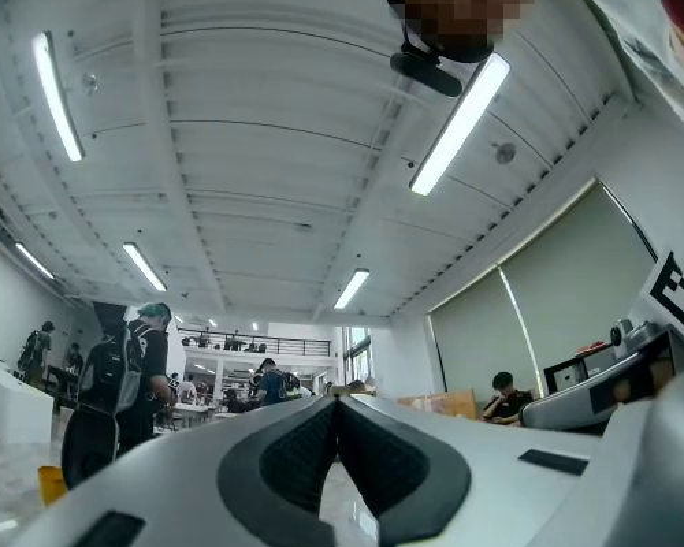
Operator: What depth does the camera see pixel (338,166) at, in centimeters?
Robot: ~180.1cm.
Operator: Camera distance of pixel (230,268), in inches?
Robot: ~116.2in.
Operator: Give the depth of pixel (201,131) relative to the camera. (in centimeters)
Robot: ~135.5cm.
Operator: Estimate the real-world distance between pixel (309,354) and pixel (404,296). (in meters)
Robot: ~2.639m.
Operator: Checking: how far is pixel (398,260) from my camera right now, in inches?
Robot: ~119.4in.
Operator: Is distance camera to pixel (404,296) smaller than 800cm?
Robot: Yes.
